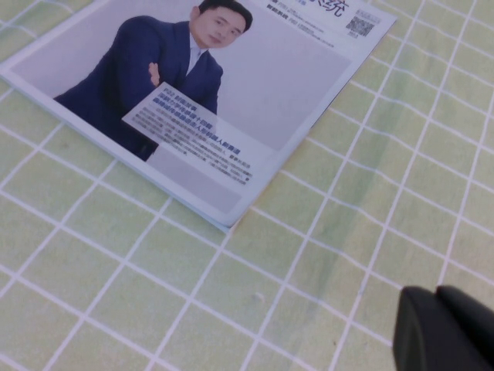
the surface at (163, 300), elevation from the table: 0 millimetres
